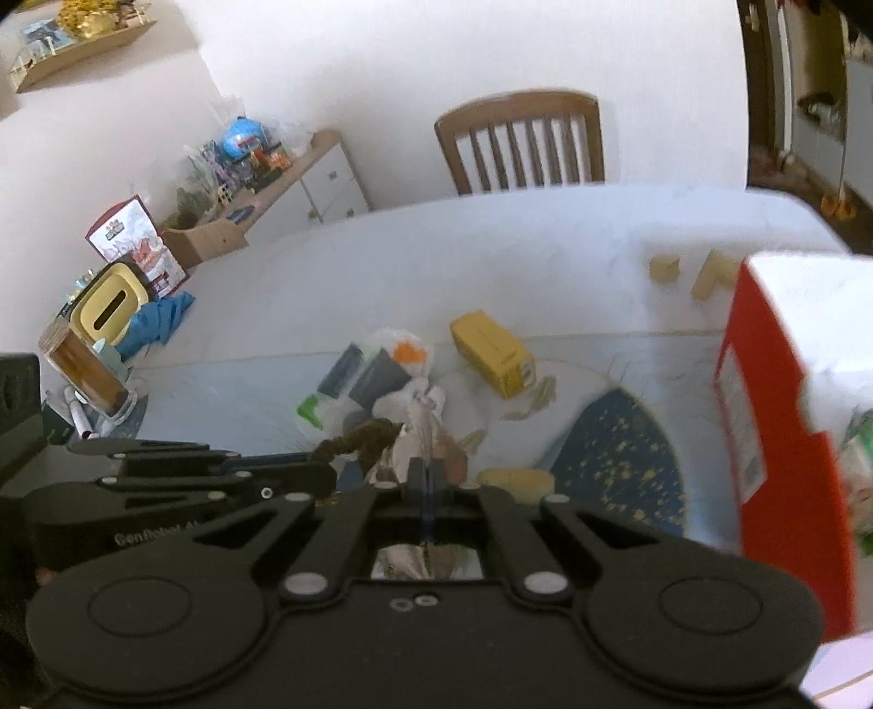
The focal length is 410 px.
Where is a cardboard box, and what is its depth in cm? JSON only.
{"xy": [501, 358], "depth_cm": 29.4}
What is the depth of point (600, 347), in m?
0.31
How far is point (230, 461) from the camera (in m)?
0.19
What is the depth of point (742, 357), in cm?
19.7
